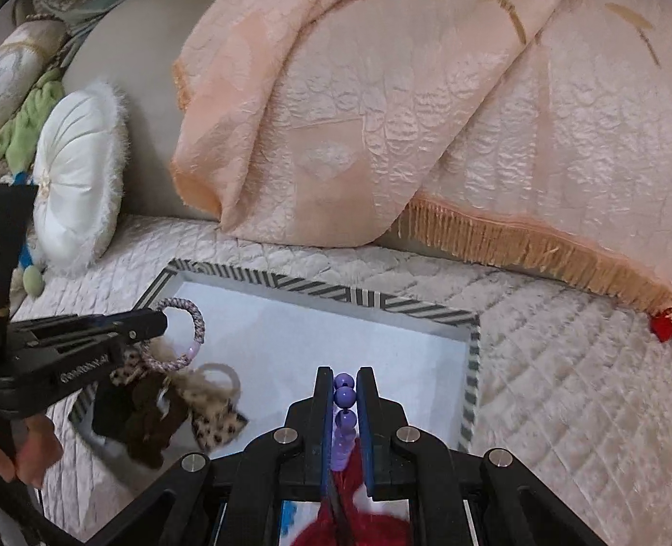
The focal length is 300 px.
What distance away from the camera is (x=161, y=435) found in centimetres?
17.9

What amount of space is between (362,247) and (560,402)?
26.2 centimetres

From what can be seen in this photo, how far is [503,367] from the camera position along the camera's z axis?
21.2 cm

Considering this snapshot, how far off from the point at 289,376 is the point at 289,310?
2.71 inches

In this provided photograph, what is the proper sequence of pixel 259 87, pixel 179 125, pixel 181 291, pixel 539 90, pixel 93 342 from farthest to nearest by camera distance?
pixel 179 125
pixel 181 291
pixel 259 87
pixel 539 90
pixel 93 342

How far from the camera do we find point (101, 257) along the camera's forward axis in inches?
16.79

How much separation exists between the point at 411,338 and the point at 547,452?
15.4 cm

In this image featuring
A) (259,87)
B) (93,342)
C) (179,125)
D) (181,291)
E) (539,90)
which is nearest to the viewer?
(93,342)

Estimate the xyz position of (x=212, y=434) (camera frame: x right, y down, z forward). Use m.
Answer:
(-0.098, 0.124, 0.195)

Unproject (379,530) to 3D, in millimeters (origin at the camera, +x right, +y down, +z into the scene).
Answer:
(27, 156, 131)

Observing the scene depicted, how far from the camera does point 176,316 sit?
0.296 m

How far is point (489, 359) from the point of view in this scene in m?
0.219

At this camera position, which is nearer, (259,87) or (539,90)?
(539,90)

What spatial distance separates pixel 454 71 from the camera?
0.181 m

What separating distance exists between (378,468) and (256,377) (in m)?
0.196

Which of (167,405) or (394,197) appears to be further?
(394,197)

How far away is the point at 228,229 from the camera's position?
1.301 feet

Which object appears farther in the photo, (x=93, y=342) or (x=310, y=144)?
(x=310, y=144)

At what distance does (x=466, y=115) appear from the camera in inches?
7.63

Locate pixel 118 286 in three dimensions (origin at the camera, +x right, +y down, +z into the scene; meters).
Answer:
(-0.329, 0.011, 0.365)

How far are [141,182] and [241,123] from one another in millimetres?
335

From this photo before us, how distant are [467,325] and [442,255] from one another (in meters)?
0.106

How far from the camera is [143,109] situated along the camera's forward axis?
1.222 feet
